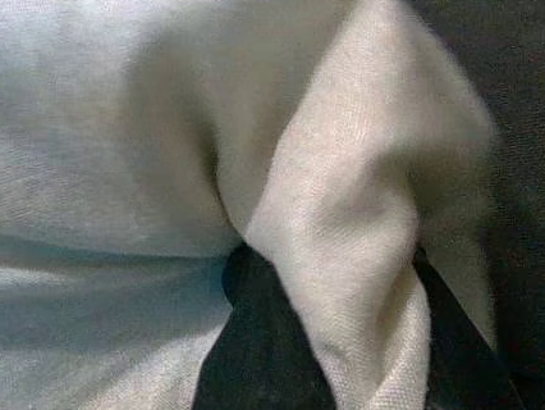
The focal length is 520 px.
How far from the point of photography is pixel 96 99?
0.06 m

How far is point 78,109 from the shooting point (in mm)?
62

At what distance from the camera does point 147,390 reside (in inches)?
3.43

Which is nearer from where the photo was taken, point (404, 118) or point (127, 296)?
point (404, 118)

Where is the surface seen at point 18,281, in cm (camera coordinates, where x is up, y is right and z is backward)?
(-1.1, -3.8, -8.0)

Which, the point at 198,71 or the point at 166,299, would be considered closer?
the point at 198,71

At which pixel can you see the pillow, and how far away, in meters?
(344, 291), 0.059 meters

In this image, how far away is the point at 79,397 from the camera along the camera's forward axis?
0.09 m

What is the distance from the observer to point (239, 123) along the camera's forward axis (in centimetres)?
6.6

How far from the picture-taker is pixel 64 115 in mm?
62

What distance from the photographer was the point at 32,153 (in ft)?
0.21

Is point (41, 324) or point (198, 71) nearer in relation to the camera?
point (198, 71)

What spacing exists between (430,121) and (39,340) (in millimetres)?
69

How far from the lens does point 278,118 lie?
0.219 ft

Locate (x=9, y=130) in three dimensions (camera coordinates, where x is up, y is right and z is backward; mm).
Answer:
(9, -31, -64)

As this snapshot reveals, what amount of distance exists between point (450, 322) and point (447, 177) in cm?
2.1

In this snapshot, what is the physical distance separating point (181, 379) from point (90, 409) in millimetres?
15
